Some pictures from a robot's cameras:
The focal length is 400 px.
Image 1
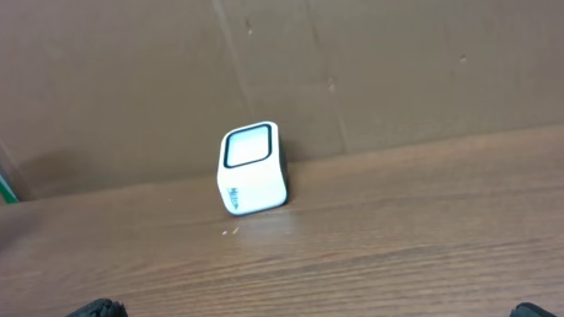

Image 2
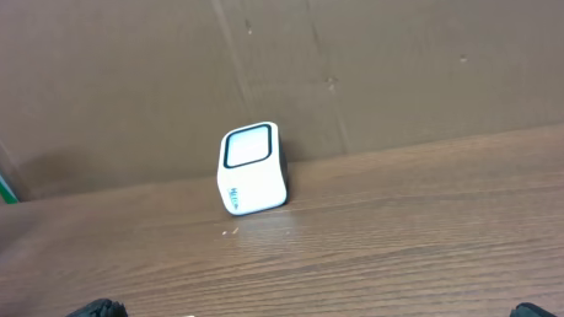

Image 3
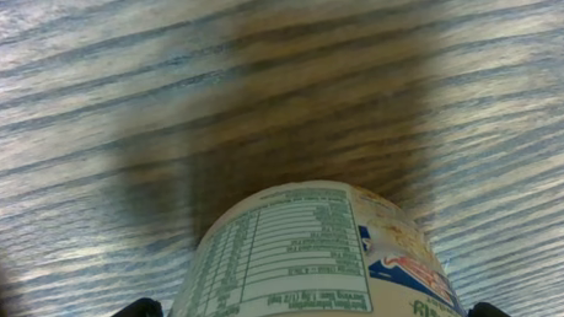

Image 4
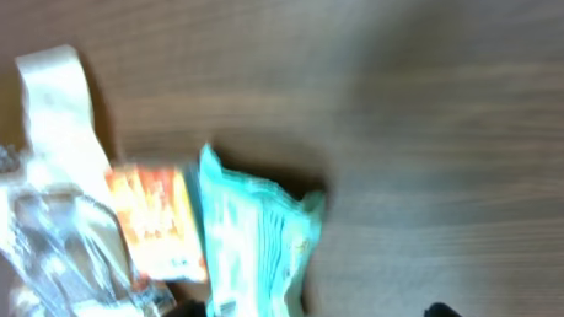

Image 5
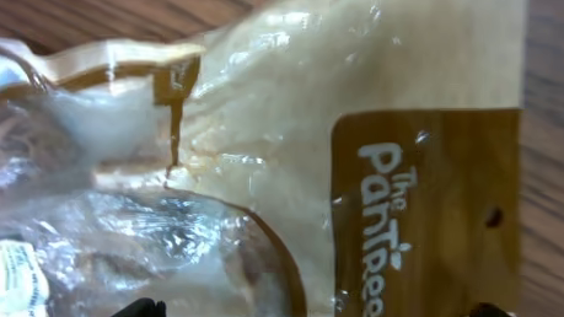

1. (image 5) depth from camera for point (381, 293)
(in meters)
0.136 m
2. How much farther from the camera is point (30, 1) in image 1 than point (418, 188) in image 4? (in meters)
0.517 m
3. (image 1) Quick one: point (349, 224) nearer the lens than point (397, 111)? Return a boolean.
true
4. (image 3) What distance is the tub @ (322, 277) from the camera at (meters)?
0.067 m
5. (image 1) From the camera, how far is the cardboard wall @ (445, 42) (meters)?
0.527 m
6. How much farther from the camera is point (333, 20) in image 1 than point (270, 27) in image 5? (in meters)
0.433 m
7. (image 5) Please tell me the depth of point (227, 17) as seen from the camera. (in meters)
0.140 m
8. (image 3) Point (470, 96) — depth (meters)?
0.094 m
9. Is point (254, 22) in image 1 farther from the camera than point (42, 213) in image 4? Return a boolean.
true
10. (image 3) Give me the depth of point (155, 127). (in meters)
0.101 m
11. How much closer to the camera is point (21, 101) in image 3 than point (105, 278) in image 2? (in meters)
0.425 m
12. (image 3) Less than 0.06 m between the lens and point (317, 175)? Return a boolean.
false
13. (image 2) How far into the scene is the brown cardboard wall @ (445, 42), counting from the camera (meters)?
0.527 m
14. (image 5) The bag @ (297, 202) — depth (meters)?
0.136 m
